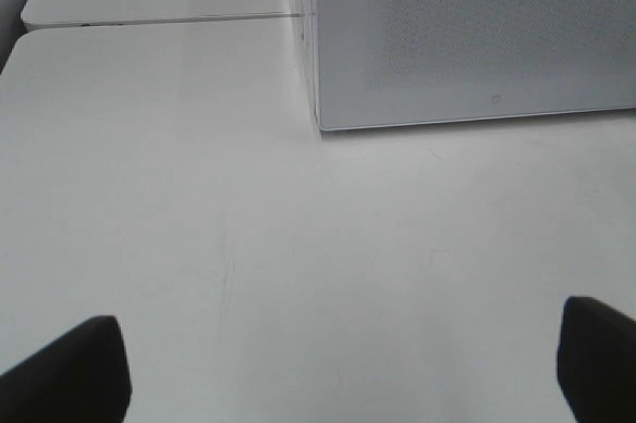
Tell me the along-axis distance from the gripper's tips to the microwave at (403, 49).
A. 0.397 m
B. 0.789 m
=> A. 0.397 m
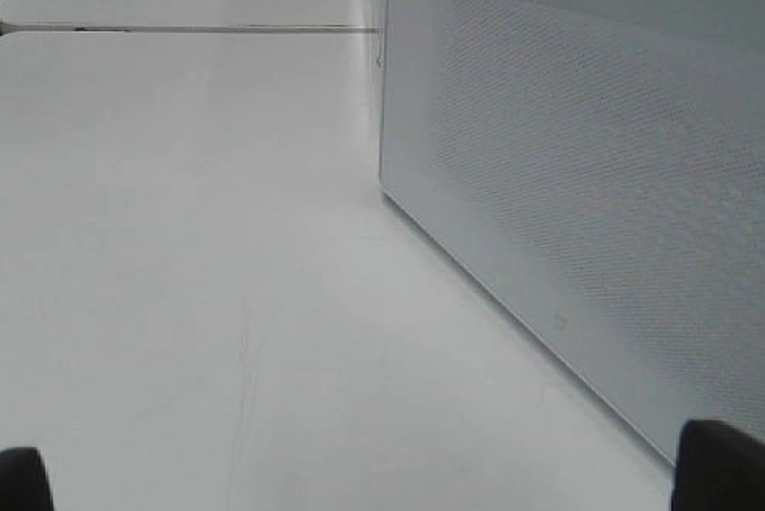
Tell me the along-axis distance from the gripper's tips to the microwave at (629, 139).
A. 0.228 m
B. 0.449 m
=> A. 0.228 m
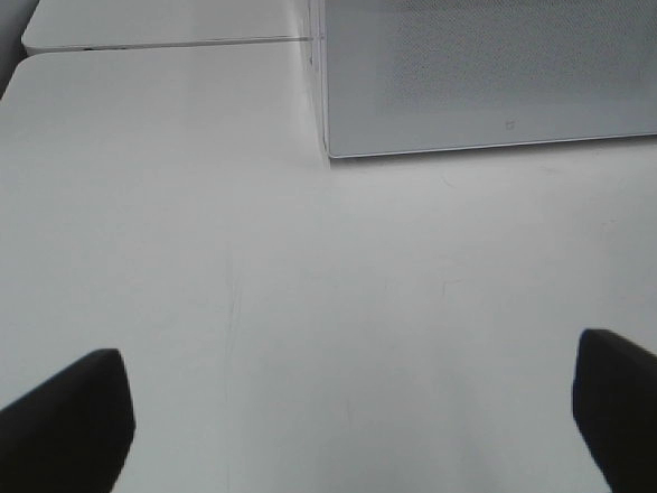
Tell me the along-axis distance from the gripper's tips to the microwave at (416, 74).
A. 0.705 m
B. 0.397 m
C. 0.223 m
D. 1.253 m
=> B. 0.397 m
